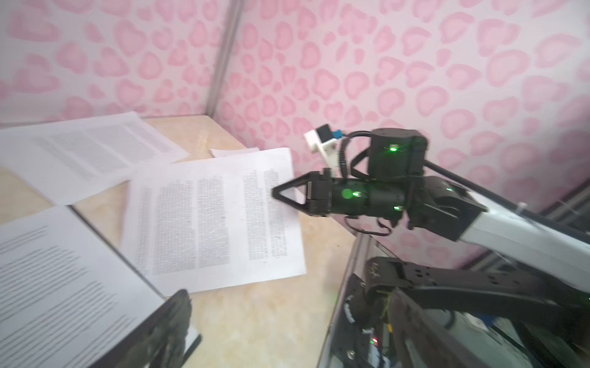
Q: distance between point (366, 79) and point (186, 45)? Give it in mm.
Roughly 552 mm
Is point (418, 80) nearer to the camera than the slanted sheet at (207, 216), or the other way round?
The slanted sheet at (207, 216)
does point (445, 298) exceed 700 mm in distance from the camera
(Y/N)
N
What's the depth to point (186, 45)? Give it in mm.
Roughly 629 mm
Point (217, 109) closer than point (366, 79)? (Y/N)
N
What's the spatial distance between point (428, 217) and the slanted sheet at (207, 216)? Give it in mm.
Roughly 337 mm
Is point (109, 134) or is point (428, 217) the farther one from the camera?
Point (109, 134)
